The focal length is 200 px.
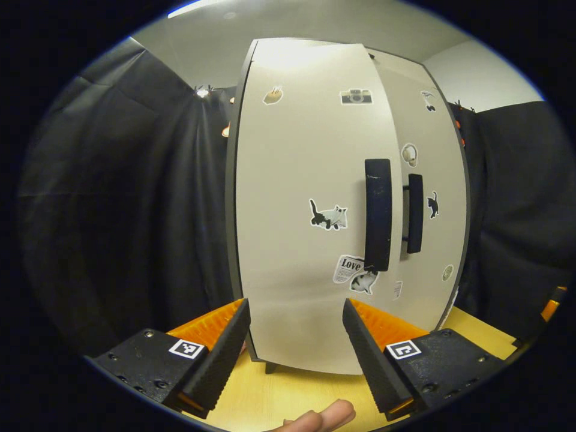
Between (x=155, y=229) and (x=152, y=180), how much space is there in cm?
19.7

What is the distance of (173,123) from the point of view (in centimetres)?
60.5

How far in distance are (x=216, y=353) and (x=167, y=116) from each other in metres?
0.846

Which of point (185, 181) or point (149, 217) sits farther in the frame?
point (185, 181)

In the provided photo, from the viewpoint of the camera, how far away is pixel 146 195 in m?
0.511

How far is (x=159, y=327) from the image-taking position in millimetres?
462

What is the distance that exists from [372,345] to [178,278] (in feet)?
2.528

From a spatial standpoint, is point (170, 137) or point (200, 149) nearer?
point (170, 137)

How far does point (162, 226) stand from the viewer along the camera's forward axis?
0.608m

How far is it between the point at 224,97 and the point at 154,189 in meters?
0.624

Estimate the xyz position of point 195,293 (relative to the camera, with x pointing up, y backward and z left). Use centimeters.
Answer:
(-37.1, -69.1, 40.1)

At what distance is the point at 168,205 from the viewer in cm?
64.3

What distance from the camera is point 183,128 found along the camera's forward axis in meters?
0.701

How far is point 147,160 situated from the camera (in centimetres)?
49.9

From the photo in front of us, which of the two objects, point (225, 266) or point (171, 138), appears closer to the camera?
point (171, 138)

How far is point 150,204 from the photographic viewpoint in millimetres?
537

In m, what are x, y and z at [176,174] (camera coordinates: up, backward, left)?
(0.193, -0.681, 0.462)

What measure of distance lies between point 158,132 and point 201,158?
263 millimetres

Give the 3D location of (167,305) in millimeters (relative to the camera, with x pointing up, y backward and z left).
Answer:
(-387, -553, 469)

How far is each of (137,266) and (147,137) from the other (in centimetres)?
48.0

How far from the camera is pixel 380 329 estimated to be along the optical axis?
8.6 centimetres
